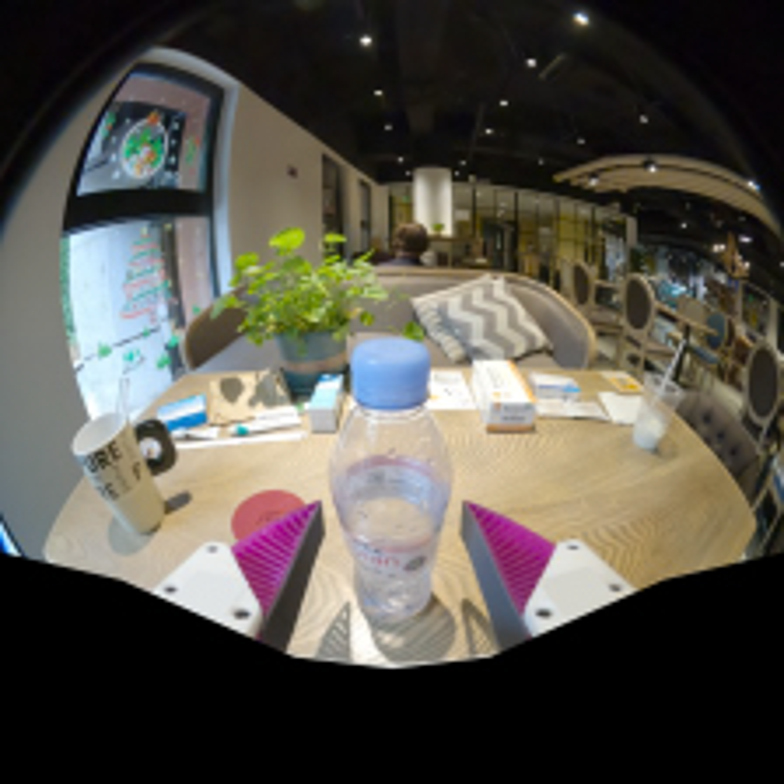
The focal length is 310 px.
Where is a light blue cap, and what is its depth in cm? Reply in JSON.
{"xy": [386, 372], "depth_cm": 11.4}
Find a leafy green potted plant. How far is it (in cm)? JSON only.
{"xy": [292, 299], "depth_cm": 47.5}
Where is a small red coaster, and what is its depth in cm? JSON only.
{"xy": [260, 509], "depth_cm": 30.5}
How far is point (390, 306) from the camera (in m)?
1.485
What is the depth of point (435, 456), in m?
0.127
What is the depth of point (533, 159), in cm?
363.8
